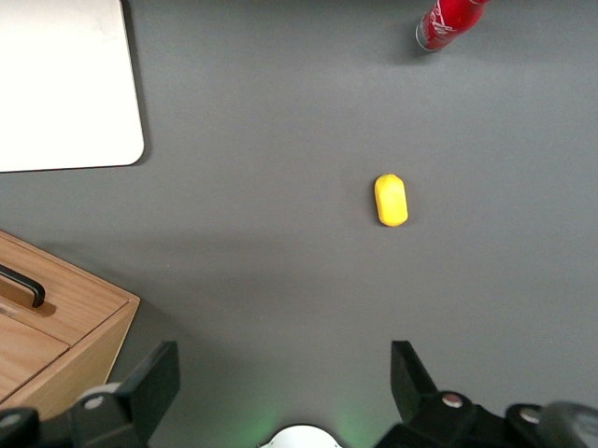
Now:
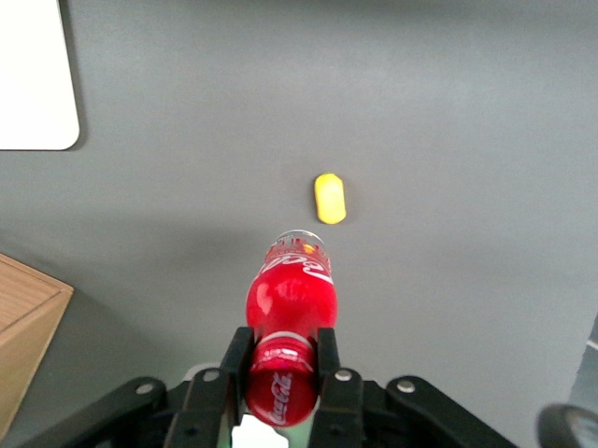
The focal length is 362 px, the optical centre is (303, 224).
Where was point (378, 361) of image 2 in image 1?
[447, 370]
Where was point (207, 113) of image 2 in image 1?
[264, 120]
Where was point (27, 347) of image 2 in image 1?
[102, 355]
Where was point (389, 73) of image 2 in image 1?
[448, 66]
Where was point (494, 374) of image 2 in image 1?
[579, 386]
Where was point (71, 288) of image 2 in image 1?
[138, 299]
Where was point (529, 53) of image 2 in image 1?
out of view
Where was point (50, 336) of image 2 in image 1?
[120, 345]
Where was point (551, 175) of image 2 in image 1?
out of view
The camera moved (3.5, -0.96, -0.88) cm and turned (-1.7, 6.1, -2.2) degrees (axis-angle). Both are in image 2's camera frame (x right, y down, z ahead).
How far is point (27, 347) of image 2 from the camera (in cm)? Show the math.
Match in image 1: (102, 355)
Lens distortion: small
Without the rotation = (102, 355) rotated by (1.7, -6.1, 2.2) degrees = (46, 343)
Shift in x = 46 − 27 = 19 px
Pixels from centre = 46 − 303 = -257 px
Depth = (focal length × move right − pixels from centre × move ahead) / shift = (362 × 3.5 − (-257) × (-0.88)) / 19 = (1267 − 226.16) / 19 = 1040.84 / 19 = 54.8 cm
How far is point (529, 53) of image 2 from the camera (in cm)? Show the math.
Match in image 1: out of view, so can't triangulate
Depth by eye ≈ 55.0 cm
